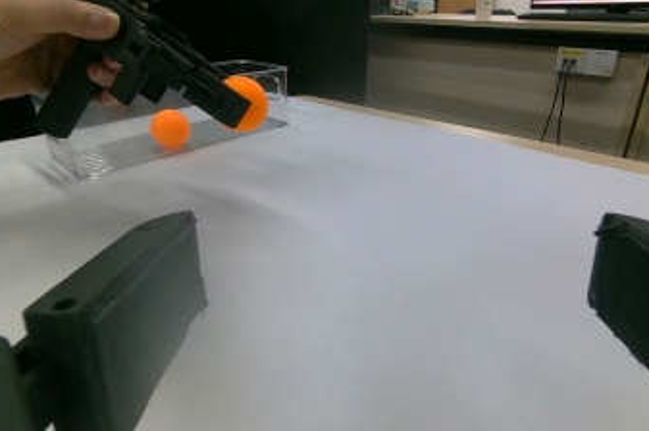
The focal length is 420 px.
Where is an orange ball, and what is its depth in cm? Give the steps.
Location: (170, 127)
Opposite edges: (151, 128), (189, 128)
Size in the image = 189 - 151 = 38 px
Actual size ≈ 3.7 cm
Depth = focal length * actual size / size in the image = 420 * 3.7 / 38 = 40.9 cm
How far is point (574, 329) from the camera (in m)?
0.210
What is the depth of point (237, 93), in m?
0.285
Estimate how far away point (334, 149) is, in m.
0.457
